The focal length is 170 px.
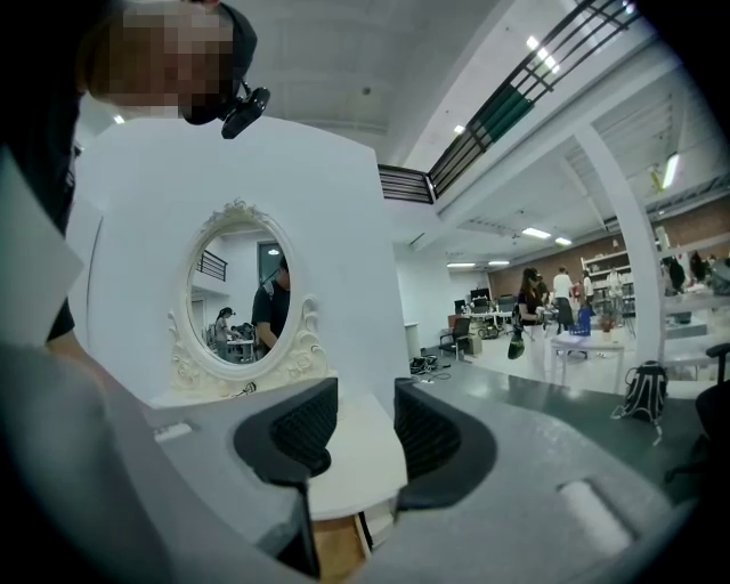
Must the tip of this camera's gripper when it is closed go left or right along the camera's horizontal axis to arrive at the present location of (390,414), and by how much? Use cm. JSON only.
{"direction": "right", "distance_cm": 11.4}

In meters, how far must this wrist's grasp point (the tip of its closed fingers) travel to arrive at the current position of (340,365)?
0.590

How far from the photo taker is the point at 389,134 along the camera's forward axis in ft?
11.986

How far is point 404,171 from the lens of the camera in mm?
3006

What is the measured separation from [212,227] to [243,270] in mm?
236

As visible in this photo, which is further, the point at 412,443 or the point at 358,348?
the point at 358,348

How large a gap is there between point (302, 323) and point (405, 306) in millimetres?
3530

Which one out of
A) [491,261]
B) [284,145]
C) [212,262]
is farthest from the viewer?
[491,261]

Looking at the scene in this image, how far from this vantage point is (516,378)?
6.174 ft

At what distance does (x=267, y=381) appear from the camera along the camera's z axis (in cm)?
54.5

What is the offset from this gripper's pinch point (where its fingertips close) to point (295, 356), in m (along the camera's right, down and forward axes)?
(-0.250, 0.183, 0.475)

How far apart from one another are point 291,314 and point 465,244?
5039mm

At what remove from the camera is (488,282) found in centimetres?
528.5

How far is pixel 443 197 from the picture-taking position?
2.666m

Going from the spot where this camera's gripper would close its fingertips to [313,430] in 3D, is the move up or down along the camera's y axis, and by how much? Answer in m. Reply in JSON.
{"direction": "down", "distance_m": 0.025}

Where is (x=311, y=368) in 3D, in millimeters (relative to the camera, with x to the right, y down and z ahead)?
(-199, 282, 582)

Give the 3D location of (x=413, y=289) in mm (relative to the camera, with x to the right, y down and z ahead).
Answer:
(1140, -68, 4073)

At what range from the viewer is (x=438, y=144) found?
3.618 metres

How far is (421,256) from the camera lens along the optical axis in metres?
4.327

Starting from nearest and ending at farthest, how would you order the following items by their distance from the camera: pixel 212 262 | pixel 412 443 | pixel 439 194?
pixel 412 443 → pixel 212 262 → pixel 439 194

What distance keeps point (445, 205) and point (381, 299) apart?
2.800 meters

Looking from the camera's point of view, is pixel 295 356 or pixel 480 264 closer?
pixel 295 356

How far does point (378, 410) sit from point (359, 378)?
0.154 meters

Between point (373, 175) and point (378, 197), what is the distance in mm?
161

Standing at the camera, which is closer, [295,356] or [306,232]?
[295,356]

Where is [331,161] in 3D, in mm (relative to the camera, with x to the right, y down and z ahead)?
(-185, -691, 770)

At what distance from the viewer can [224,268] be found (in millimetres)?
596
